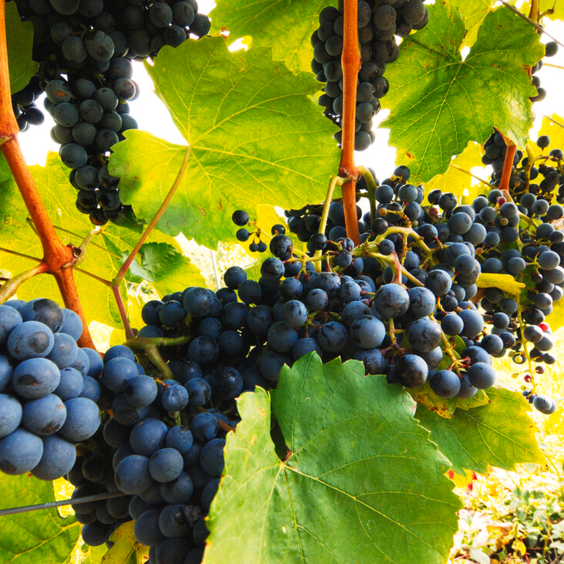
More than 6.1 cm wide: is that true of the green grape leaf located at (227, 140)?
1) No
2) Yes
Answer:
2)
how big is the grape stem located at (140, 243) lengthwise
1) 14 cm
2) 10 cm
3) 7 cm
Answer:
2)
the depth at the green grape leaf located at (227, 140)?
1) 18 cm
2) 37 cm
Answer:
2)
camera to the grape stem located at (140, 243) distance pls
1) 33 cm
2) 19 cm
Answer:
1)
